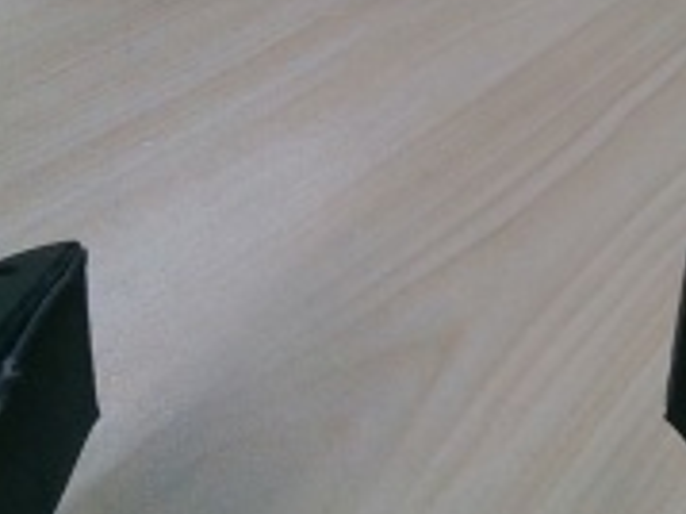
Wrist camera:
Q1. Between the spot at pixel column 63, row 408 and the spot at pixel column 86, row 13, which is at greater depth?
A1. Looks like the spot at pixel column 86, row 13.

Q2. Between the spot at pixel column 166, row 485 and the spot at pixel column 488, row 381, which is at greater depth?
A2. Looks like the spot at pixel column 488, row 381.

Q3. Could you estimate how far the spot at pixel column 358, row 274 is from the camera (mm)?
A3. It's roughly 165 millimetres from the lens.

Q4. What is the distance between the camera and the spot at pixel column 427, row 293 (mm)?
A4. I'd estimate 168 millimetres.

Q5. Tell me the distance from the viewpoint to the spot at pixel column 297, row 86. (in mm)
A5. The camera is 185 millimetres from the spot at pixel column 297, row 86.

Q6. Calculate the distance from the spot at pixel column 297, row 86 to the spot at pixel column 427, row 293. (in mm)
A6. About 55 millimetres.

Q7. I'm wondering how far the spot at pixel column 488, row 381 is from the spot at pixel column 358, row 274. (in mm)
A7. Straight line: 32 millimetres.

